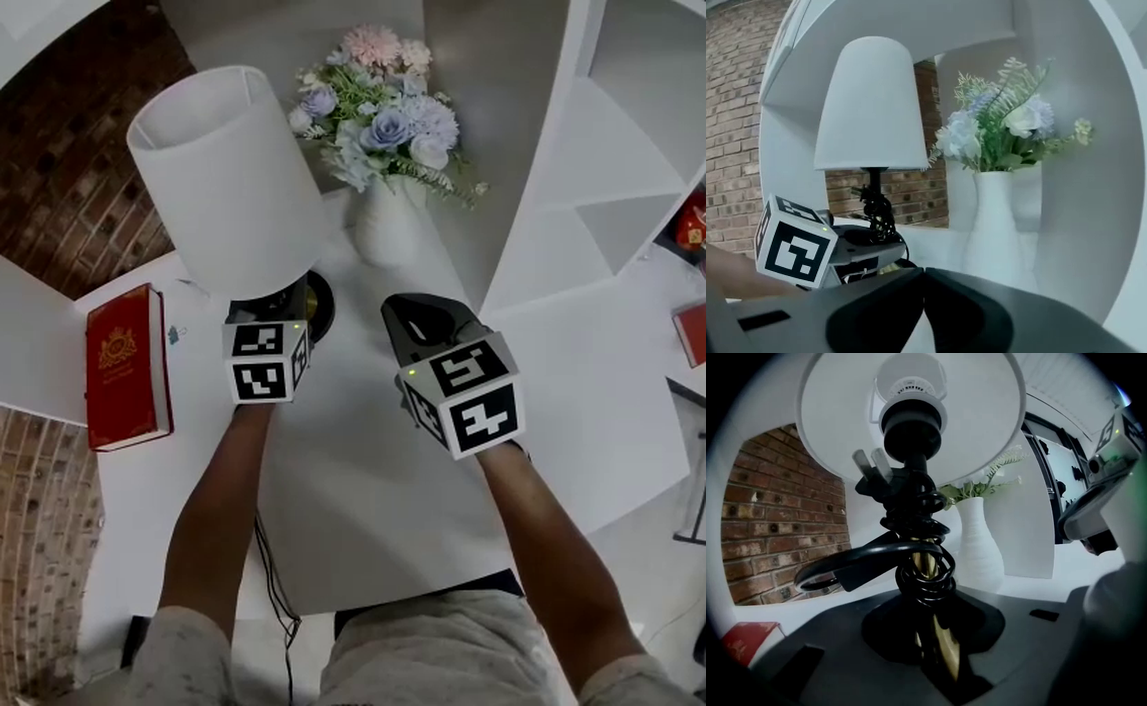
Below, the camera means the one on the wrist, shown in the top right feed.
### Distance from camera to the surface at column 904, row 203: does it exceed 47 centimeters? (yes/no)
Yes.

### How far does the surface at column 1021, row 120 lie from the point of view of this shot?
12.4 centimeters.

### Could you estimate how far the surface at column 791, row 232 is from the camera?
10.1 centimeters.

### Give me the range from the camera to the surface at column 787, row 179.
41.0 centimeters.

### For this image, is the surface at column 811, row 177 less than 70 centimeters away from the camera? (yes/no)
Yes.

